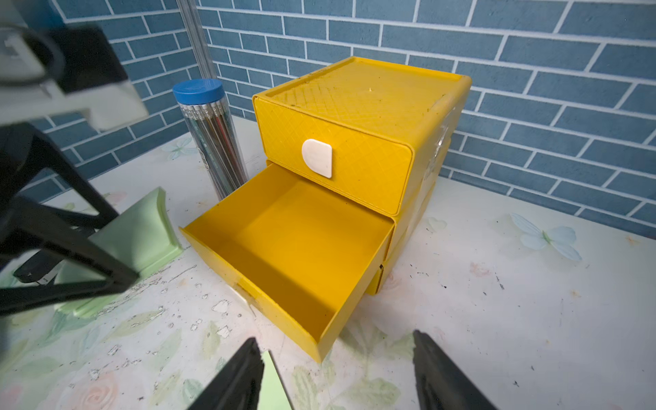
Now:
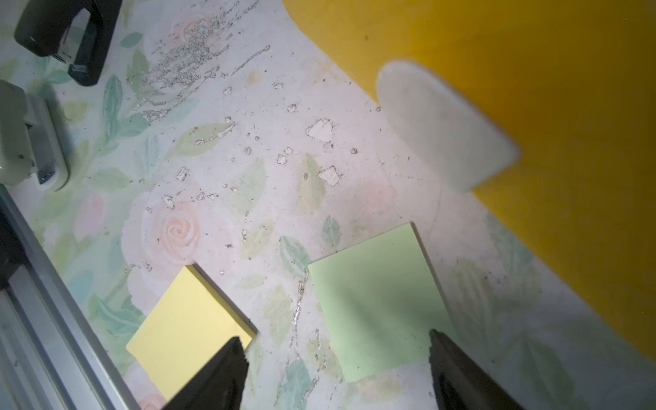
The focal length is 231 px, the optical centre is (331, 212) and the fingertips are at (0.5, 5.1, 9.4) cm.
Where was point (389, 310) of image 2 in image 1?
out of view
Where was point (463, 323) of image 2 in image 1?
[298, 406]
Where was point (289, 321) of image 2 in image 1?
out of view
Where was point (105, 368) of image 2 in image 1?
out of view
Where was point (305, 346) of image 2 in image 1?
out of view
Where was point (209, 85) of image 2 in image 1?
[151, 289]
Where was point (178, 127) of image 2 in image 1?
[120, 317]
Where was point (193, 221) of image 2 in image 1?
[113, 385]
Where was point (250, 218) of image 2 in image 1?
[163, 372]
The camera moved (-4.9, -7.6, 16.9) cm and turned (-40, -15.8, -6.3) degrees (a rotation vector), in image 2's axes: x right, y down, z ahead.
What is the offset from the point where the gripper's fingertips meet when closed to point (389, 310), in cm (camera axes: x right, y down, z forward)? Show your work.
Match in image 1: out of view, so can't triangulate
Depth: about 15.5 cm
Right of the camera: about 3.9 cm
Down from the camera: about 6.1 cm
Offset = (right, down, depth) - fingertips = (3.9, 6.1, 15.5) - (0.5, 5.1, 9.4) = (3.4, 1.0, 6.1) cm
Would the fingertips close on that exact spot? no
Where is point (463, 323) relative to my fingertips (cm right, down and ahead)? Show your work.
Match in image 1: (298, 406)
Lens distortion: small
Corrected for the turn = (298, 406) rotated by (40, 15.8, 6.3) degrees = (356, 211)
Shift in y = 211 - 323 = -112 px
Pixels from centre = 211 - 212 = -1 px
Depth = (focal length * move down - pixels from centre * move ahead) / shift = (231 * (-7.6) - (-1) * 16.9) / (-112) = (-1755.6 - (-16.9)) / (-112) = -1738.7 / (-112) = 15.5 cm
Right of the camera: about 8.8 cm
Down from the camera: about 6.9 cm
Offset = (right, down, depth) - fingertips = (8.8, 6.9, 15.5) - (0.5, 5.1, 9.4) = (8.3, 1.8, 6.1) cm
Would the fingertips close on that exact spot? no
